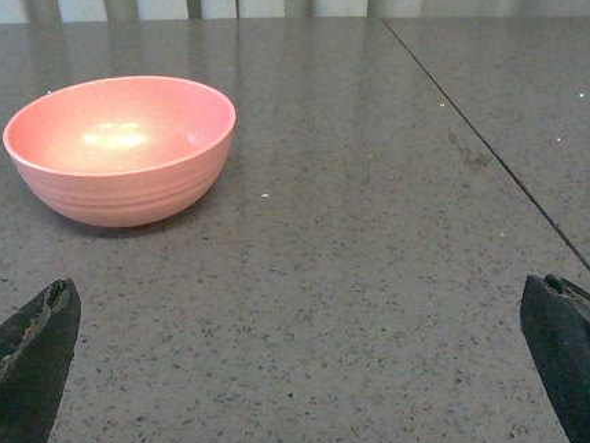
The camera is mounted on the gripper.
Distance from the jaw tips to the bowl seen at <121, 149> along the approach axis? I need it in centimetres. No need to be exact. Around 26 centimeters forward.
For alignment with the bowl seen at <121, 149>, would you move the gripper left or right? Looks like left.
